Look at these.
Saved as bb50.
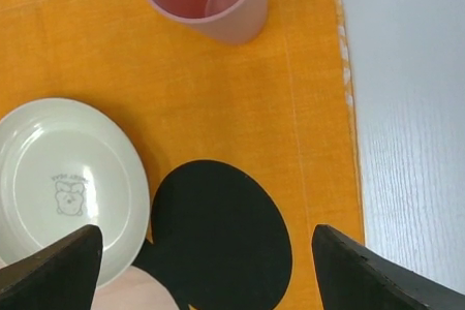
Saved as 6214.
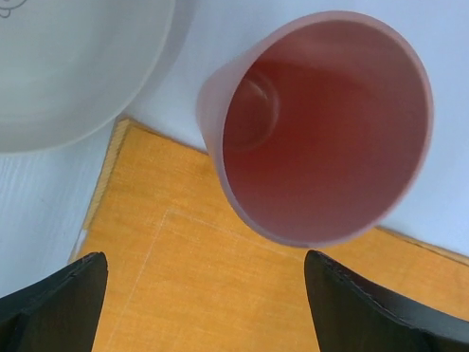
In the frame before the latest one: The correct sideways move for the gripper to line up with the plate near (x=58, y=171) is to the left.
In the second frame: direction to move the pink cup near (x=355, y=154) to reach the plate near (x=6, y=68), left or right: left
